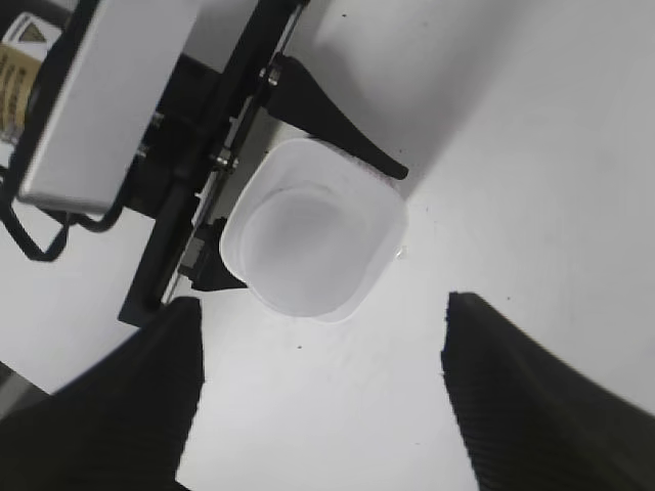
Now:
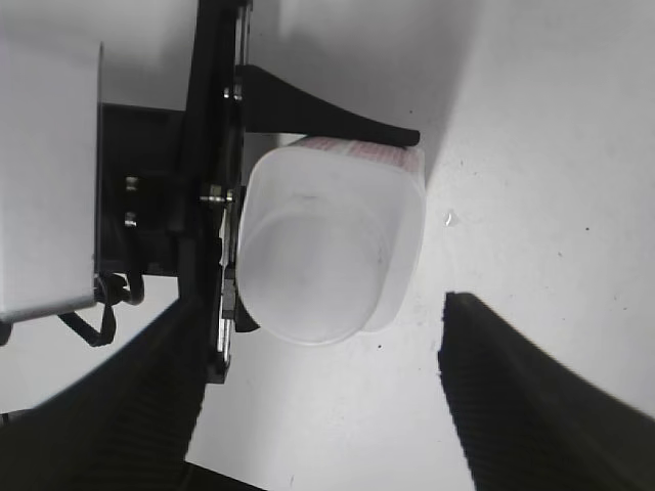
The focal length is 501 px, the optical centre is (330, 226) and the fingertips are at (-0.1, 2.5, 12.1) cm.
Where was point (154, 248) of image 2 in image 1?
[147, 184]
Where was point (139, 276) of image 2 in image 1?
[121, 207]
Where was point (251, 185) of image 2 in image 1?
[267, 160]
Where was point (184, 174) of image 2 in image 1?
[204, 129]
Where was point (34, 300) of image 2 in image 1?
[58, 190]
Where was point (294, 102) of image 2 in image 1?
[318, 104]
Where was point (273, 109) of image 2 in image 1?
[299, 104]
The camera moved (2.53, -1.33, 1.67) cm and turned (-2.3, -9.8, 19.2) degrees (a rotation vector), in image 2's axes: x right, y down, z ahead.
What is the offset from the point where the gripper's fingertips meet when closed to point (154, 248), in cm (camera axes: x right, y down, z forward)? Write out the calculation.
Same point in image 1: (147, 184)
Lens distortion: small
Without the rotation = (147, 184) rotated by (2.3, 9.8, -19.2) degrees = (231, 212)
Parallax in x = 231 − 154 = 77 px
Pixels from centre = 231 − 330 = -99 px
Depth = (focal length × move right − pixels from centre × move ahead) ÷ parallax = (501 × 2.53 − (-99) × 1.67) ÷ 77 = (1267.53 − (-165.33)) ÷ 77 = 1432.86 ÷ 77 = 18.6 cm
Right of the camera = (x − centre x) × depth ÷ focal length = (154 − 330) × 18.6 ÷ 501 = -6.5 cm
Down from the camera = (y − centre y) × depth ÷ focal length = (248 − 226) × 18.6 ÷ 501 = 0.8 cm
From the fingertips = (right, down, depth) − fingertips = (-6.5, 0.8, 18.6) − (-0.1, 2.5, 12.1) = (-6.4, -1.7, 6.5) cm
Is that point where the fingertips would close? no
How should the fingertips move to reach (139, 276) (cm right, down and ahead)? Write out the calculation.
Same point in image 1: (121, 207)
Lens distortion: small
Without the rotation = (121, 207) rotated by (2.3, 9.8, -19.2) degrees = (216, 241)
Parallax in x = 216 − 139 = 77 px
Pixels from centre = 216 − 330 = -114 px
Depth = (focal length × move right − pixels from centre × move ahead) ÷ parallax = (501 × 2.53 − (-114) × 1.67) ÷ 77 = (1267.53 − (-190.38)) ÷ 77 = 1457.91 ÷ 77 = 18.9 cm
Right of the camera = (x − centre x) × depth ÷ focal length = (139 − 330) × 18.9 ÷ 501 = -7.2 cm
Down from the camera = (y − centre y) × depth ÷ focal length = (276 − 226) × 18.9 ÷ 501 = 1.9 cm
From the fingertips = (right, down, depth) − fingertips = (-7.2, 1.9, 18.9) − (-0.1, 2.5, 12.1) = (-7.1, -0.6, 6.8) cm
Is that point where the fingertips would close? no
